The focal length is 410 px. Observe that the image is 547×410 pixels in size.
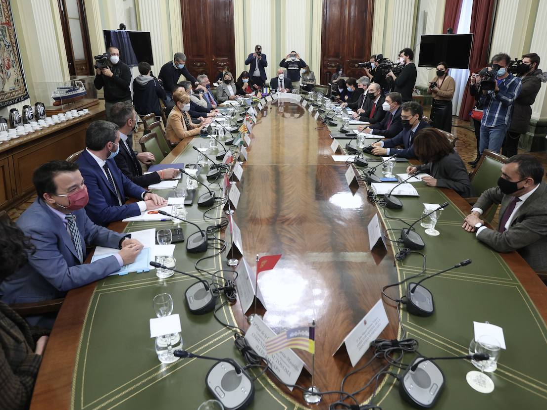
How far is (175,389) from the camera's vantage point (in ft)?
3.89

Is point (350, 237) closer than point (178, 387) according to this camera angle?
No

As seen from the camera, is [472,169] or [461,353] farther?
[472,169]

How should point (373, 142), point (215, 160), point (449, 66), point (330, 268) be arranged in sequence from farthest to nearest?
1. point (449, 66)
2. point (373, 142)
3. point (215, 160)
4. point (330, 268)

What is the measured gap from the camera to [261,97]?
24.9 feet

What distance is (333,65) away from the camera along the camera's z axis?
36.2 ft

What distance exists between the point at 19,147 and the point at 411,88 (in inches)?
208

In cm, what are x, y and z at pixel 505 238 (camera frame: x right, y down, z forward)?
(109, 16, 194)

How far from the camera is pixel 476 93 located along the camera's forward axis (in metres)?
5.09

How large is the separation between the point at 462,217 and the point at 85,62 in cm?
859

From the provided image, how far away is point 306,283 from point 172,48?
10.3 meters

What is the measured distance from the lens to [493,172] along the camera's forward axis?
2.90m

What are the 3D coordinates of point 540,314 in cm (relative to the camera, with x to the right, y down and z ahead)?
(98, 40, 151)

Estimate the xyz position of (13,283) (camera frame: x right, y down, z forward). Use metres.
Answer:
(-1.09, 0.33, 1.75)

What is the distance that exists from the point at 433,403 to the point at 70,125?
5305 mm

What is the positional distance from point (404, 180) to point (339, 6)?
362 inches

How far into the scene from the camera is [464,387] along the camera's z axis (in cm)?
120

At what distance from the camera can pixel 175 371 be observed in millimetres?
1251

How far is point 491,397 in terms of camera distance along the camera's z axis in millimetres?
1168

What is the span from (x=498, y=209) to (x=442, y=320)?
9.88ft

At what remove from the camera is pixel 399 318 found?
59.0 inches

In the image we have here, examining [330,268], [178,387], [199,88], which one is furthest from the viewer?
[199,88]
